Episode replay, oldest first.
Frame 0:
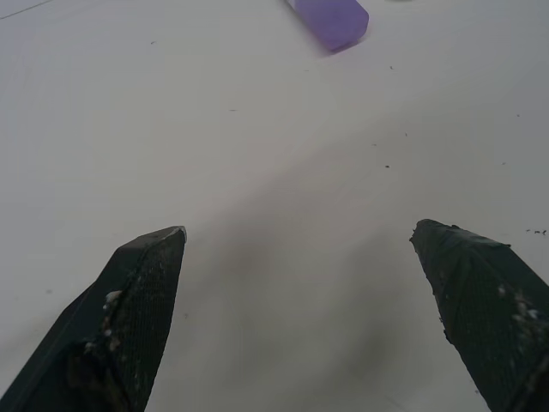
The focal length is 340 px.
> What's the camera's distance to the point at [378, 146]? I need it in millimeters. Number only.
162
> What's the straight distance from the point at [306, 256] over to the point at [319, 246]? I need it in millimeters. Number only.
7
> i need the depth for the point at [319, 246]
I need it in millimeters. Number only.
139
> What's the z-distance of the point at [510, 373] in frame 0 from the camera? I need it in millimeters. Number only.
63
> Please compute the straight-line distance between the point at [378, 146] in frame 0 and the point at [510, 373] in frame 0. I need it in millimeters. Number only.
115
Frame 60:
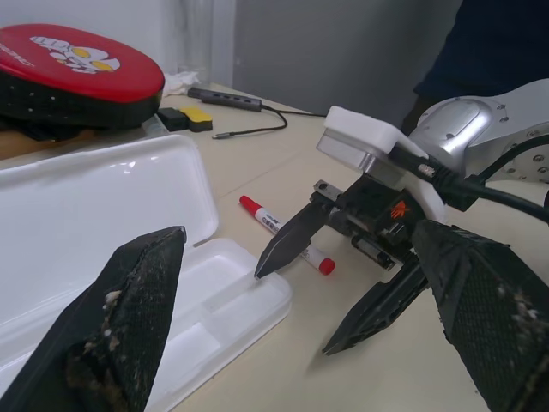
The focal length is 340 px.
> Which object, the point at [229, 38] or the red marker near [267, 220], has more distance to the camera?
point at [229, 38]
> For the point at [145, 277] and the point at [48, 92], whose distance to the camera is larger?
point at [48, 92]
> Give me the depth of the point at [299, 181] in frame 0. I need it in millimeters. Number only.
154
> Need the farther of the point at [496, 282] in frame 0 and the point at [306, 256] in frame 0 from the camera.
point at [306, 256] in frame 0
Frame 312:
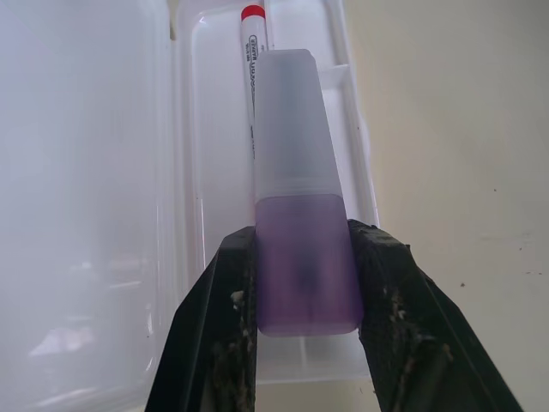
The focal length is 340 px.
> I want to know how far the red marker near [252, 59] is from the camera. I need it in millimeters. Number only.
160
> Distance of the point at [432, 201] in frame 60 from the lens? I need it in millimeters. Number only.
198
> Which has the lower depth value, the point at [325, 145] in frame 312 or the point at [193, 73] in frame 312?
point at [325, 145] in frame 312
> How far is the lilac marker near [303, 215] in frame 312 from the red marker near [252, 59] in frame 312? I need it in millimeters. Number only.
100
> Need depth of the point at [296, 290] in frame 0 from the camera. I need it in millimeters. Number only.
130
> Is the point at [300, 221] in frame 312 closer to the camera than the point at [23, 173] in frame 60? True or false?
true
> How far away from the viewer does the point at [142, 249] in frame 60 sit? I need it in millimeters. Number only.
77
